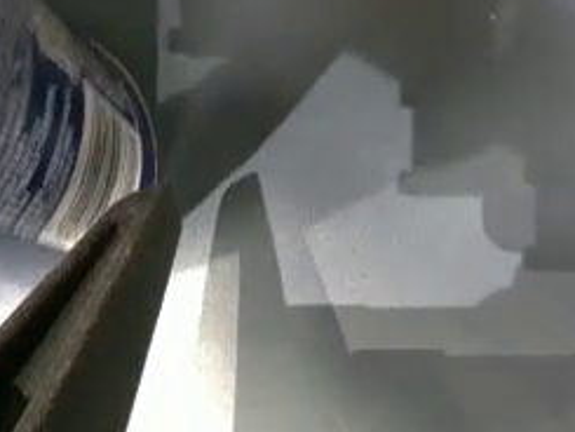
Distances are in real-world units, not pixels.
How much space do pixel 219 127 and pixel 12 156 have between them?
0.075 metres

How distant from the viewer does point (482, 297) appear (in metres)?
0.163

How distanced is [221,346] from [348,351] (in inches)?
1.03

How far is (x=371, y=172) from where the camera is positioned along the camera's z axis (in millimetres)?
171

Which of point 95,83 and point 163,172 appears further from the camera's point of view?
point 163,172

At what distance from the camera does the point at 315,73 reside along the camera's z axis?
17.8 cm

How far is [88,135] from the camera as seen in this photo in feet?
0.413

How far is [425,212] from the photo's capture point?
168 mm

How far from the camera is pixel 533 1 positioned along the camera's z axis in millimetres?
179

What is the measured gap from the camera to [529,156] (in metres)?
0.170

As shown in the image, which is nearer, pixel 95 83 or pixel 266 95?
pixel 95 83

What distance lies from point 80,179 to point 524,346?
9.5cm

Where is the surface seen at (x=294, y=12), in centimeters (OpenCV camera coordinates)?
(0.2, -4.7, 18.2)

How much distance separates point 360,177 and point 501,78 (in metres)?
0.041

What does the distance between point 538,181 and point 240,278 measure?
6.9 cm

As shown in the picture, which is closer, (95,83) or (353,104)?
(95,83)

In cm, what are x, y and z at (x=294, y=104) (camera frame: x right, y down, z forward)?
(0.2, -2.5, 17.6)

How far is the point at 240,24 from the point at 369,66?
3.1 cm

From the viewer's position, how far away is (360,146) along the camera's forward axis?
0.567ft

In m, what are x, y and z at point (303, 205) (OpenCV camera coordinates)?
(0.004, -0.002, 0.170)

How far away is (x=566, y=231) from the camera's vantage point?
165 mm
